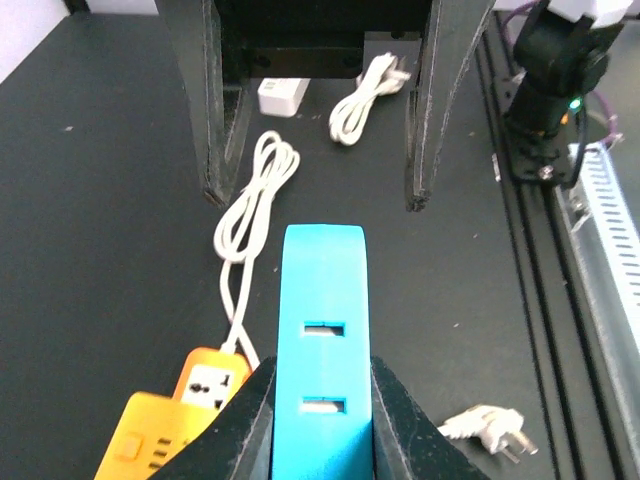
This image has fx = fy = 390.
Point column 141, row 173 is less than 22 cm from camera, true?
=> No.
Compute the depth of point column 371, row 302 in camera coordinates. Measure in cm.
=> Estimated at 37 cm.
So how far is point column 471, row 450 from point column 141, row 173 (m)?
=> approx 0.45 m
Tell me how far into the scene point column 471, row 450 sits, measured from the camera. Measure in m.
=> Close to 0.30 m.
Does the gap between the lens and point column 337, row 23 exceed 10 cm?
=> Yes.
